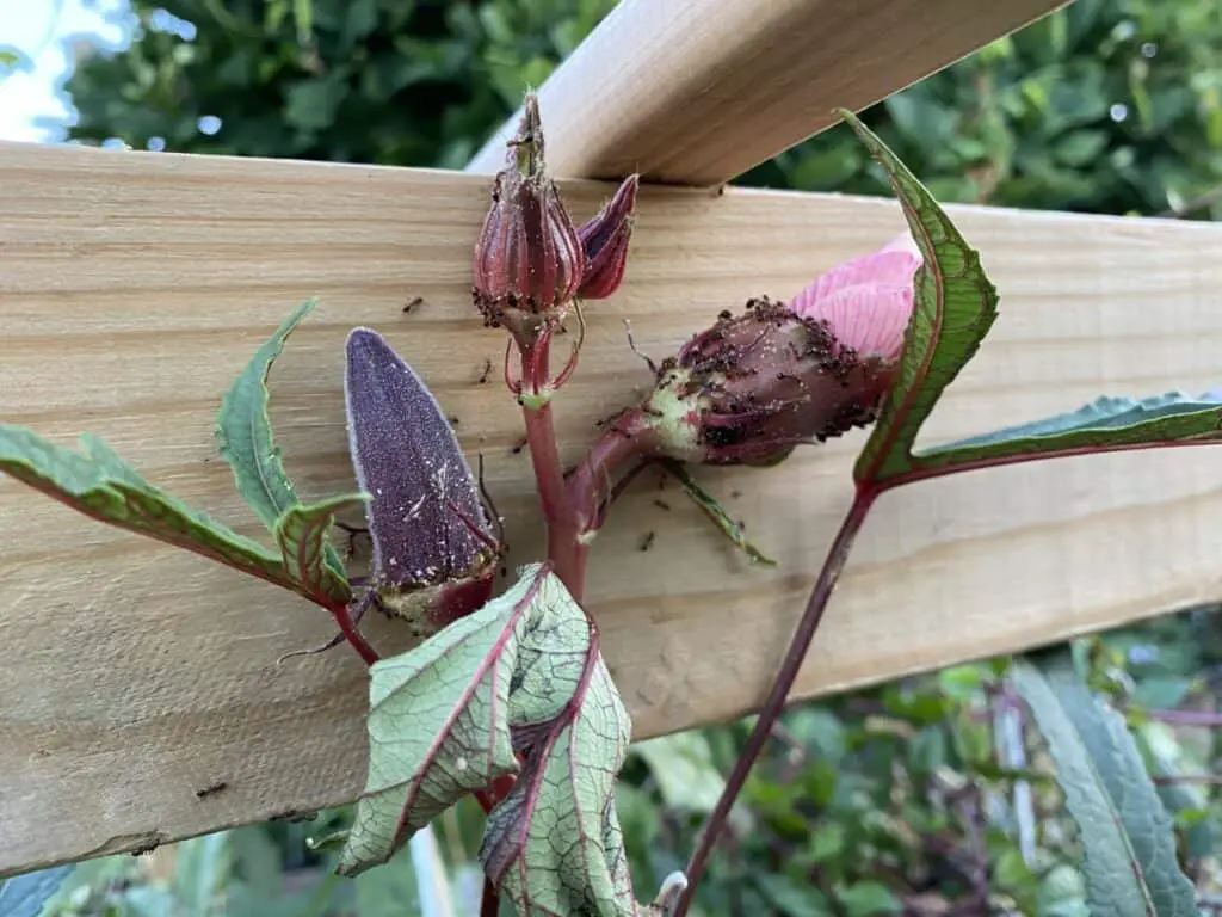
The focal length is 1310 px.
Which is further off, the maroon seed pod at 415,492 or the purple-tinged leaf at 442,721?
The maroon seed pod.
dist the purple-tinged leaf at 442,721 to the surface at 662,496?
0.075 metres.
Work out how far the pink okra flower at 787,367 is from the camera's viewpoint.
0.206 metres.
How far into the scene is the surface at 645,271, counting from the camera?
0.225 metres.
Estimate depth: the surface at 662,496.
0.226 metres.
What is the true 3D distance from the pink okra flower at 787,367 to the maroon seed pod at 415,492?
0.062 metres.
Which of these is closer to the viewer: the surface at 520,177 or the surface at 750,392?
The surface at 520,177.
